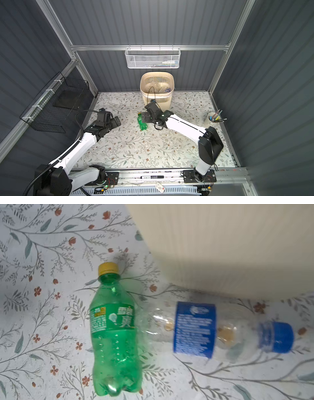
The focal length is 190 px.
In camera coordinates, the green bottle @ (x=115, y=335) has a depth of 214 millimetres.
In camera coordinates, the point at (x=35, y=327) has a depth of 298 millimetres.
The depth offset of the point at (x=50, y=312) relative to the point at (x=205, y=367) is 53 millimetres.
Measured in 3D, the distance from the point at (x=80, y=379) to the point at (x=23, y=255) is 252 millimetres.
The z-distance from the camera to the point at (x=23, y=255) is 337 millimetres.
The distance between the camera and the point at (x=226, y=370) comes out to 243 millimetres.
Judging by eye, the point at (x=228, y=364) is 244 millimetres from the camera.
